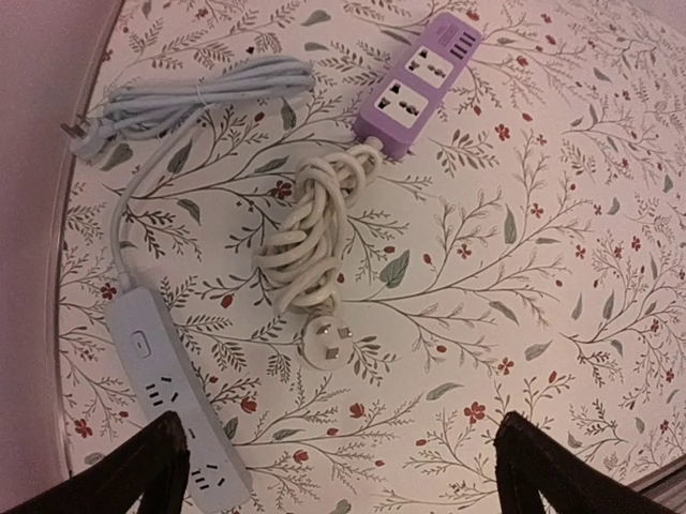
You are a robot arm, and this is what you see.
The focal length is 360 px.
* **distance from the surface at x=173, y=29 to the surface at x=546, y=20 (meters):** 0.430
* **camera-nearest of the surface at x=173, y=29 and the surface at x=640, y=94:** surface at x=173, y=29
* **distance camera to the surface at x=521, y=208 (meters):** 0.296
